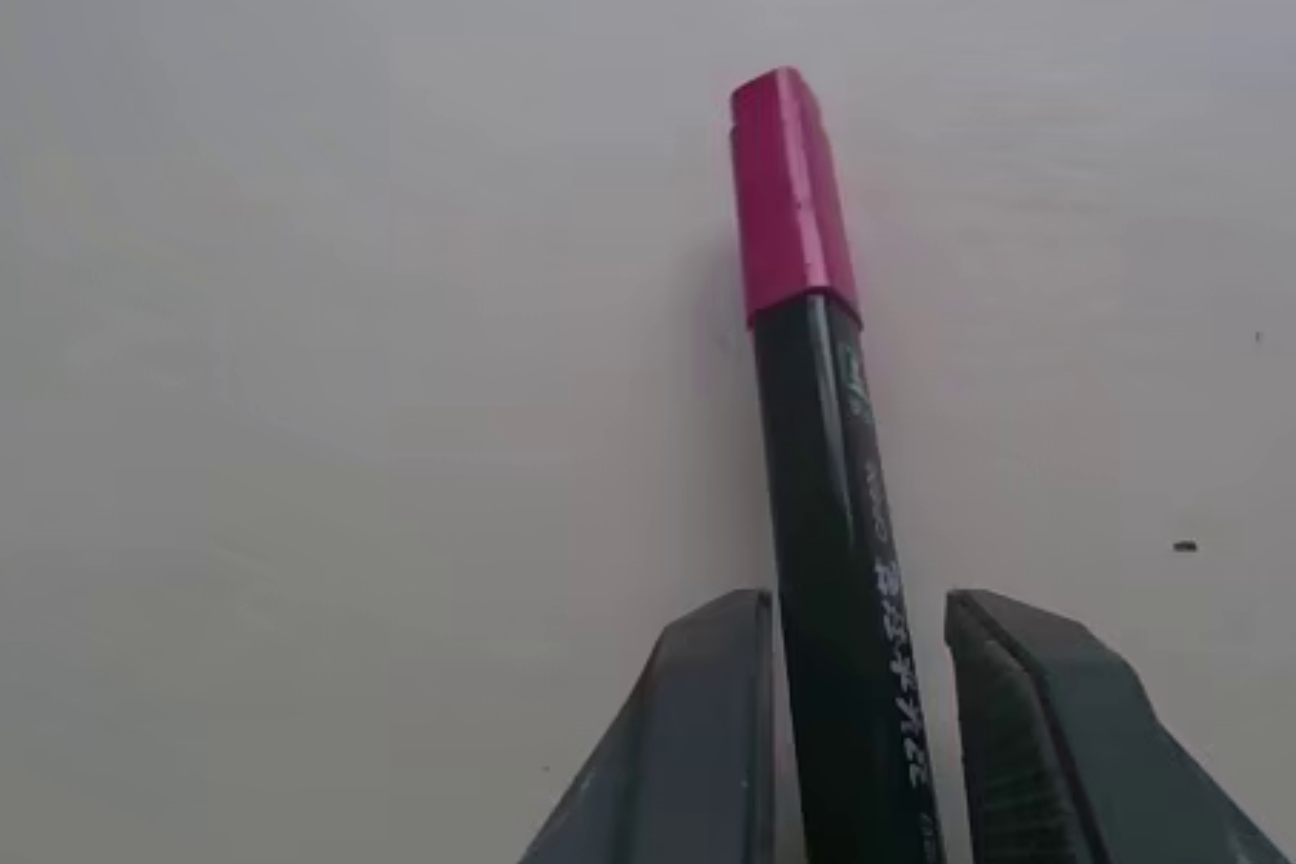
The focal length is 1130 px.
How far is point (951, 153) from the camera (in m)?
0.130
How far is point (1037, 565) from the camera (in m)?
0.112
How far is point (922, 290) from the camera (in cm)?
12.3
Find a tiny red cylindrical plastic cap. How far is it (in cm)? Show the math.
Pixel: (791, 221)
Opposite edges: (735, 198), (835, 189)
Span in pixels = sqrt((835 - 735)**2 + (198 - 189)**2) = 100 px
True span ~ 1.1 cm
Depth = focal length * true span / span in pixels = 1130 * 1.1 / 100 = 12.4 cm
